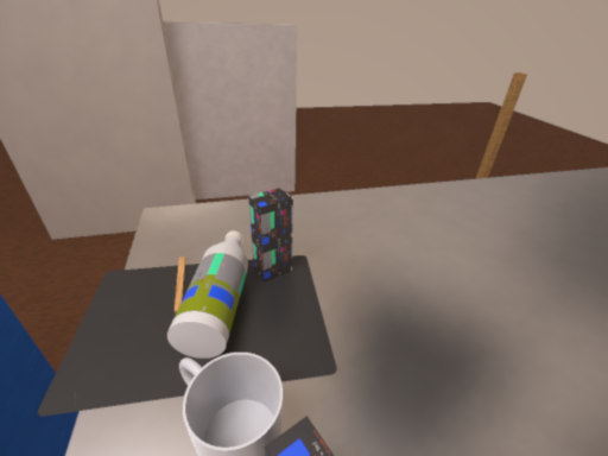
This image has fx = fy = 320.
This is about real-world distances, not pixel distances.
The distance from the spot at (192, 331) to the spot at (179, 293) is 13 cm.
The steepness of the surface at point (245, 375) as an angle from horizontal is 88 deg.
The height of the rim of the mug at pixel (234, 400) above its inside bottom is 8 cm.
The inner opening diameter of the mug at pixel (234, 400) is 8 cm.
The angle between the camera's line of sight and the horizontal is 34 deg.
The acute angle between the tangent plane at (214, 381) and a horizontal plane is 89 deg.
